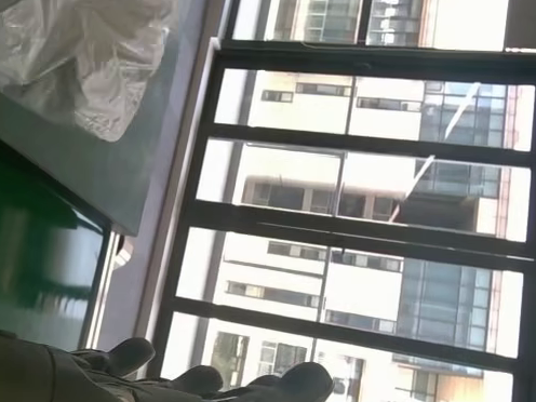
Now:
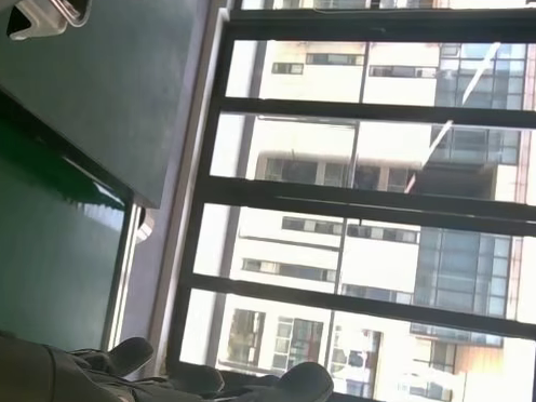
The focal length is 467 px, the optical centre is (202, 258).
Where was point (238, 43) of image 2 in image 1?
[228, 71]
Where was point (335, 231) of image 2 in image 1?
[320, 257]
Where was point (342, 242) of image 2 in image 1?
[325, 269]
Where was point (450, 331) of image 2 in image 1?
[431, 361]
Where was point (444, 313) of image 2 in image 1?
[425, 344]
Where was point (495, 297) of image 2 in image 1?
[476, 328]
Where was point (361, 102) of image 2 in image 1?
[347, 133]
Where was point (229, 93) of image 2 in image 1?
[218, 119]
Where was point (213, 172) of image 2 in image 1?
[199, 196]
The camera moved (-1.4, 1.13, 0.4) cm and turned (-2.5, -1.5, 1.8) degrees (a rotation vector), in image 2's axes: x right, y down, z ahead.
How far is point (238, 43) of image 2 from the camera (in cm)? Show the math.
In image 1: (228, 71)
Lens distortion: small
With the camera's turn undone = (228, 71) rotated by (2.5, 1.5, -1.8) degrees = (235, 46)
Disparity in x = 235 - 238 = -3 px, too small to triangulate
Depth by eye ~ 238.8 cm
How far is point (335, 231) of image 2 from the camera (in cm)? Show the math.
In image 1: (320, 257)
Lens distortion: small
With the camera's turn undone = (320, 257) rotated by (2.5, 1.5, -1.8) degrees = (333, 233)
Disparity in x = 333 - 335 = -2 px, too small to triangulate
Depth by eye ~ 205.1 cm
